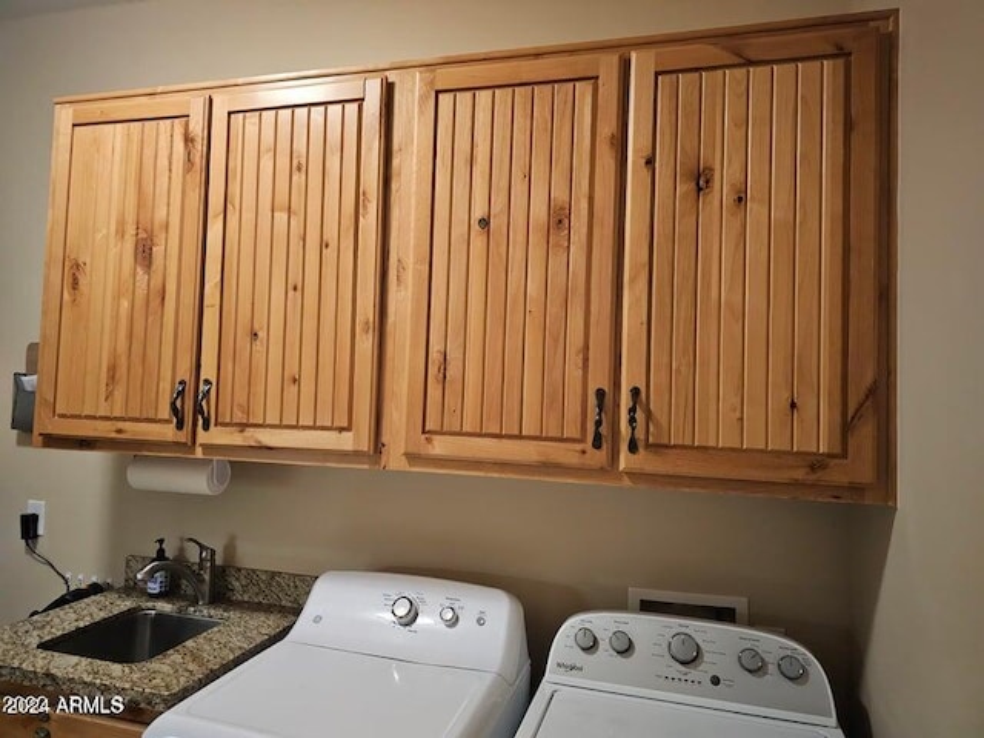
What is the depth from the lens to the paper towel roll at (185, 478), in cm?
189.6
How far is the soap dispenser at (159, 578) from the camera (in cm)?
197.5
